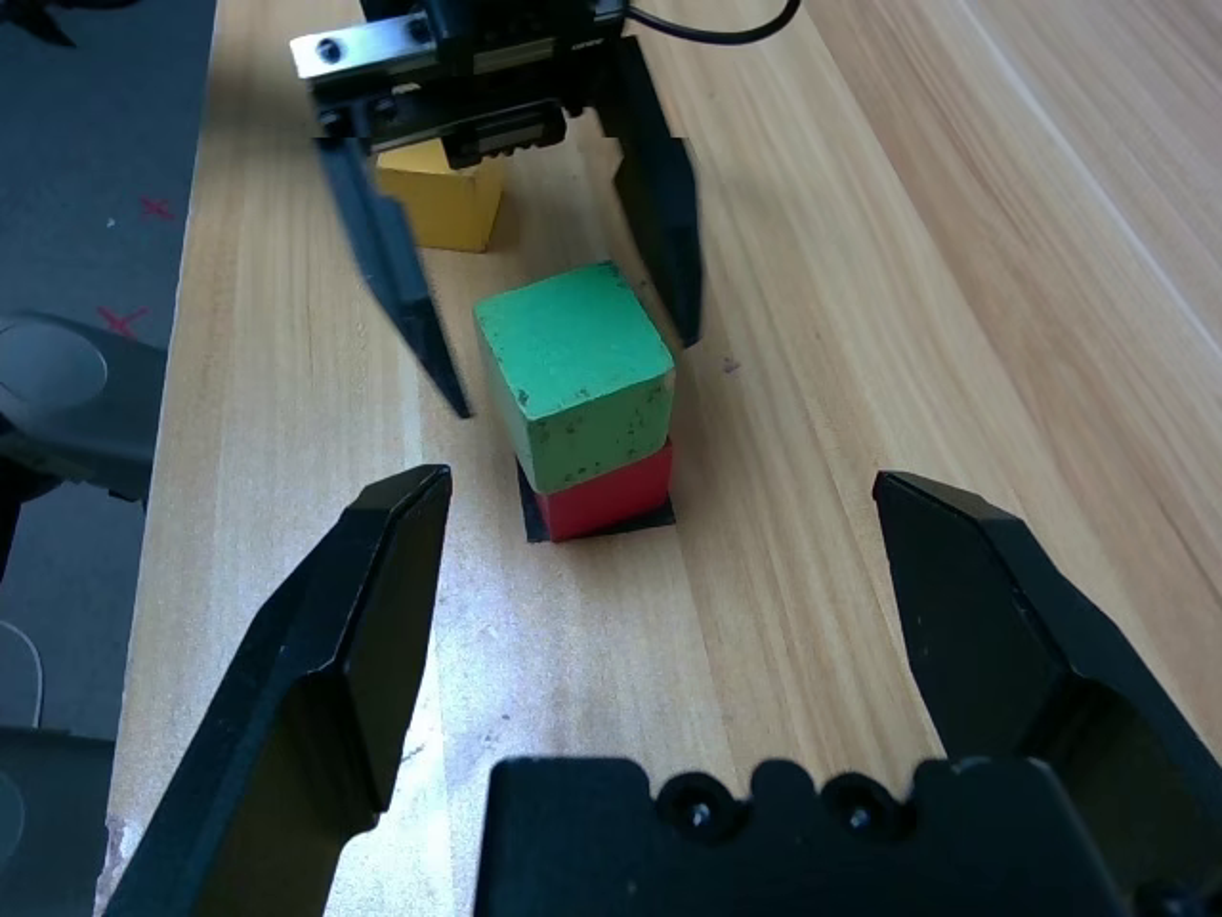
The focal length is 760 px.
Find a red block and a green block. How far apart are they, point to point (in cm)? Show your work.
Red block: pixel (600, 493), depth ≈ 22.9 cm
Green block: pixel (573, 365), depth ≈ 19.3 cm
Offset across the image ≈ 3.5 cm
Depth offset = 22.9 − 19.3 = 3.6 cm
Straight-line distance = √(offset across the image² + depth offset²) = √(3.5² + 3.6²) = 5.0 cm
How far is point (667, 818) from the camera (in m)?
0.06
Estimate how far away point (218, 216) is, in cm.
32.1
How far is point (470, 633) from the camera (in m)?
0.23
